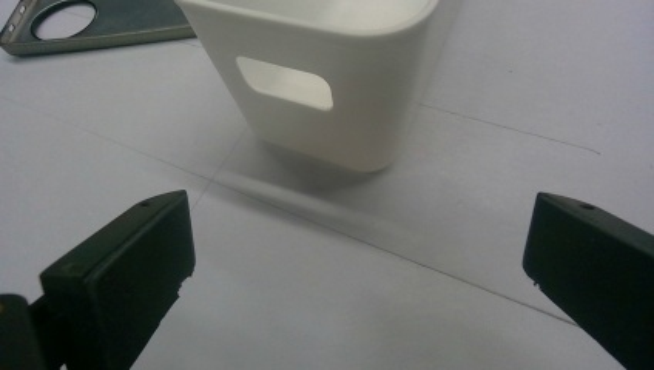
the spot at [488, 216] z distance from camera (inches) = 6.6
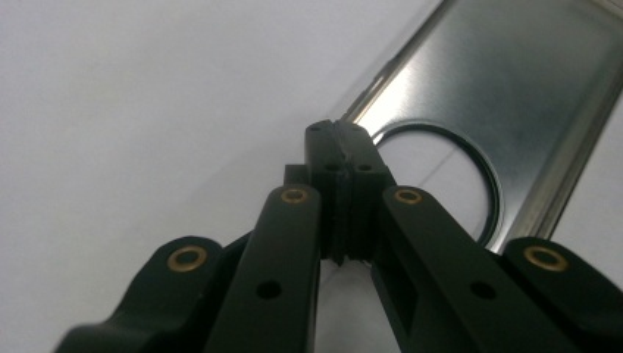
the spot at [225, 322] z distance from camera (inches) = 1.9
